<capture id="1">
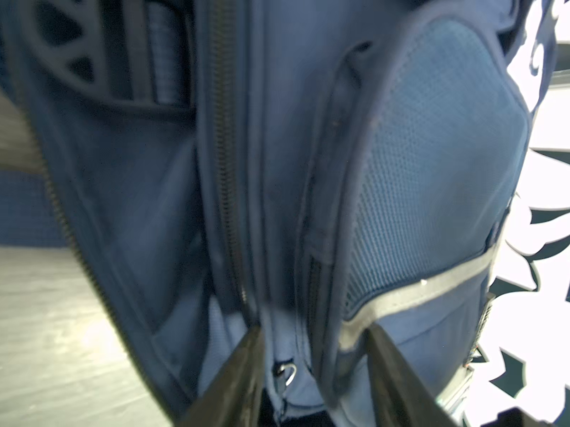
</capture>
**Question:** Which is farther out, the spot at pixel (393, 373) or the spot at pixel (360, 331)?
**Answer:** The spot at pixel (360, 331), it's more distant.

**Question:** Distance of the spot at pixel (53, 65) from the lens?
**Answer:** Estimated at 67 mm.

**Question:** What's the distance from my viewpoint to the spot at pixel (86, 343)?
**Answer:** I'd estimate 116 mm.

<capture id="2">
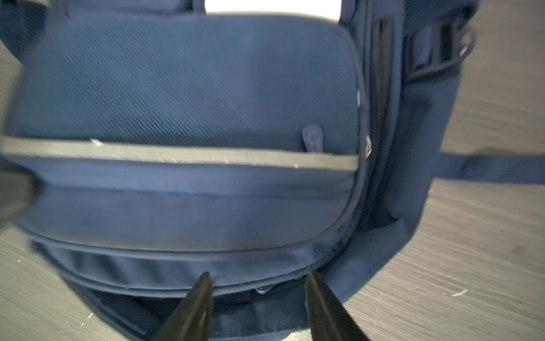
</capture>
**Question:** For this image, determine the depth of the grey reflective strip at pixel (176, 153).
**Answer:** Somewhere near 115 mm.

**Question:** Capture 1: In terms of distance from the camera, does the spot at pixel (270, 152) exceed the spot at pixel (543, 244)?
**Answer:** no

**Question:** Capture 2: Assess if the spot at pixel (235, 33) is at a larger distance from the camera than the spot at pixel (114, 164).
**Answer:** yes

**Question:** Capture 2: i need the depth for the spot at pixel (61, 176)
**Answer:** The camera is 115 mm from the spot at pixel (61, 176).

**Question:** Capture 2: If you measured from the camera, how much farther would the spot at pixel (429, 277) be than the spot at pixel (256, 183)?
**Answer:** The gap is 62 mm.

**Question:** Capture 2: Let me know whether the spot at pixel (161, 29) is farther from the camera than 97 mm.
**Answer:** yes

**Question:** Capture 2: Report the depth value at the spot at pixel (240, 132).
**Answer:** 121 mm from the camera.

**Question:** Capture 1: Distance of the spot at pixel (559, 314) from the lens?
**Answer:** Its depth is about 494 mm.

